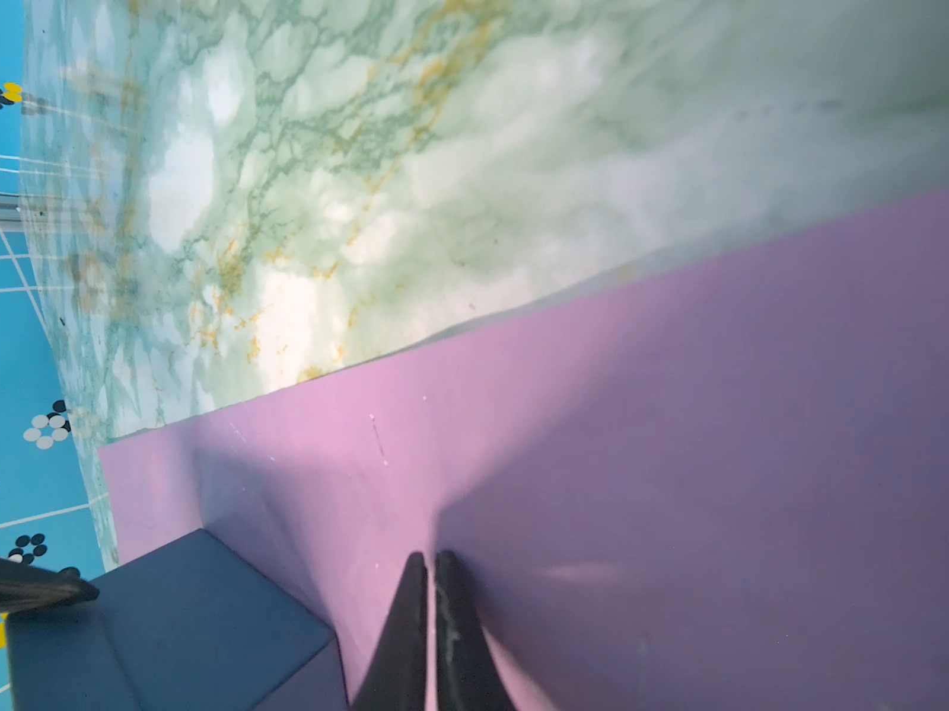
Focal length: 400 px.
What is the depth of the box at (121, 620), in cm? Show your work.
Actual size ≈ 12.2 cm
Endpoints: (7, 620), (321, 620)
Size in the image = 321 − 7 = 314 px
Depth = focal length × actual size / size in the image = 400 × 12.2 / 314 = 15.5 cm
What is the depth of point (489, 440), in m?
0.082
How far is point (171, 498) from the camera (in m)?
0.252
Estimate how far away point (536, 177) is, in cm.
6.8
